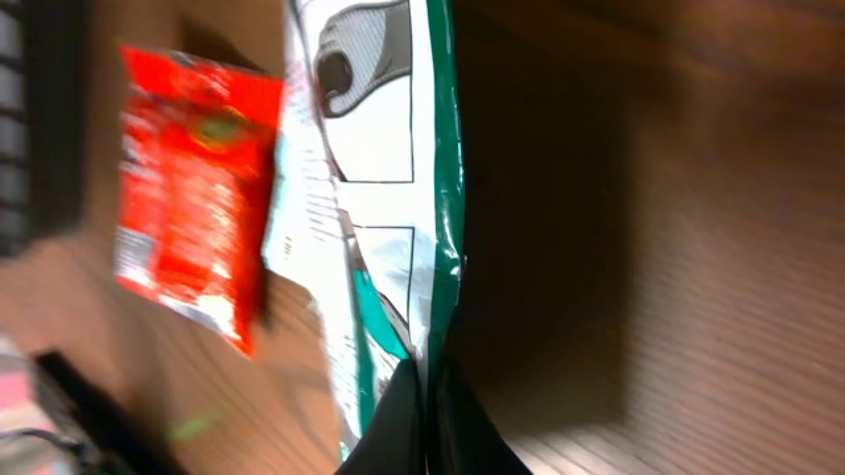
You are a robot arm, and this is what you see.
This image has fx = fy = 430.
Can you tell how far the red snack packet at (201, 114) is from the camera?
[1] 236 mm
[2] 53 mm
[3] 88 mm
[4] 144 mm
[1]
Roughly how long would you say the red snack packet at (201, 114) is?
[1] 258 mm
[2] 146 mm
[2]
